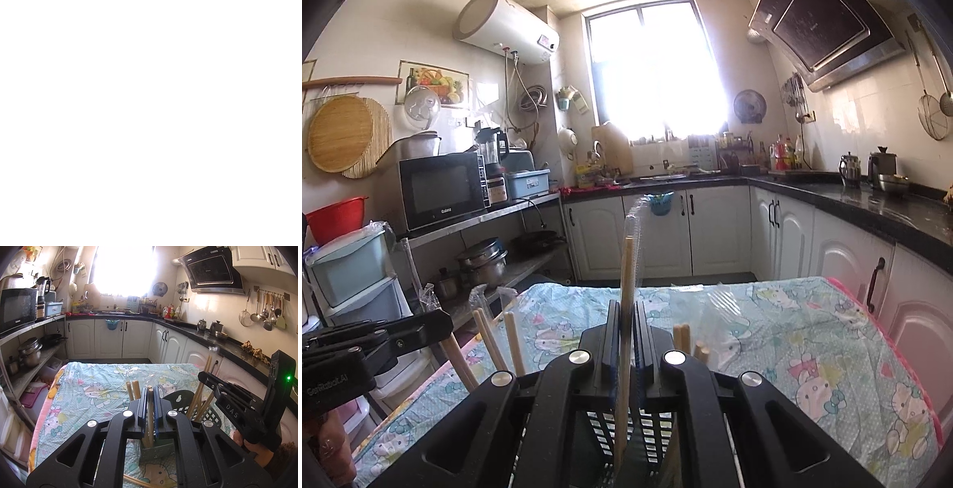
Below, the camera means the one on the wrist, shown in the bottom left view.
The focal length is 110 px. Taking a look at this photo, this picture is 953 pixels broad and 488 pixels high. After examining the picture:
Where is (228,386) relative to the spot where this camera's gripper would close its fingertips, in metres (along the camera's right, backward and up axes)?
(0.133, -0.025, -0.002)

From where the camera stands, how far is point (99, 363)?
1562 mm

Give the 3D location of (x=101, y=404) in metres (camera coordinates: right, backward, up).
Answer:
(-0.152, -0.332, -0.128)

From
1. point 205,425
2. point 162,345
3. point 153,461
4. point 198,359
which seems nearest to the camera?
point 205,425

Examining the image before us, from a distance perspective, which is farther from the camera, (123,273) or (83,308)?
(123,273)

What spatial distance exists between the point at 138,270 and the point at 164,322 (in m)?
1.392

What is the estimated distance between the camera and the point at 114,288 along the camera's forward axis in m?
1.678

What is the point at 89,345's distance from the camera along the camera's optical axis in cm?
145.8

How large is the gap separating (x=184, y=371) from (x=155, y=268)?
83.97 inches

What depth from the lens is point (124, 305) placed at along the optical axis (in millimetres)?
1834

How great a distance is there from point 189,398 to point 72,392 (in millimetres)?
381

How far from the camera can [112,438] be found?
0.172 feet

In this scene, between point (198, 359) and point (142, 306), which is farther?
point (142, 306)

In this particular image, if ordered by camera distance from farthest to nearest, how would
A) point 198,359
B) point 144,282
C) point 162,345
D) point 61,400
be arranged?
point 144,282 > point 162,345 > point 198,359 > point 61,400

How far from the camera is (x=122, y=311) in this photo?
5.758ft

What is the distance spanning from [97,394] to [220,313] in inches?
56.75

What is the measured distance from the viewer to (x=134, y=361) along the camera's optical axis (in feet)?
5.758

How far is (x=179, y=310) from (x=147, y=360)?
39.11 inches

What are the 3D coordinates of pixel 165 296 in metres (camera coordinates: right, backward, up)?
(0.333, -1.932, 1.305)

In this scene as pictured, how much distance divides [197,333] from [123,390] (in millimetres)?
819

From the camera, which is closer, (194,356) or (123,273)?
(194,356)

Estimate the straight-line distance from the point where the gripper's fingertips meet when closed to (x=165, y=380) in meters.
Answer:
0.383

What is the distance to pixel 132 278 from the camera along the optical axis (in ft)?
5.511

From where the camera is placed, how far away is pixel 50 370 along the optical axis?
2.794 ft

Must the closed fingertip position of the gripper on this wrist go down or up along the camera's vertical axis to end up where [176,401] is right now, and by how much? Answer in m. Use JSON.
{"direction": "down", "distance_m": 0.038}

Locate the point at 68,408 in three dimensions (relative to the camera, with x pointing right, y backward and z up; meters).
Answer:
(-0.254, -0.280, -0.139)

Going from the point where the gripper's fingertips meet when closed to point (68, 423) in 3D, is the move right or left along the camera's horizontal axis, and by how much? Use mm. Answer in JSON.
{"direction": "left", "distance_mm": 228}
